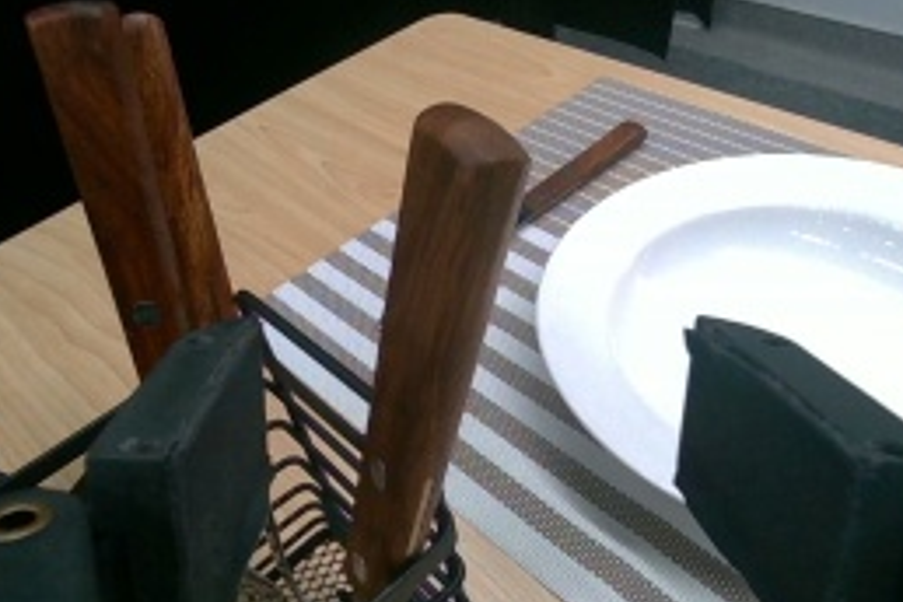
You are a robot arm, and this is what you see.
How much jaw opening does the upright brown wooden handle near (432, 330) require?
1.5 centimeters
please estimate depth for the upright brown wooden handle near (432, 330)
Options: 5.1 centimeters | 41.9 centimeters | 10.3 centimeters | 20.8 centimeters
10.3 centimeters
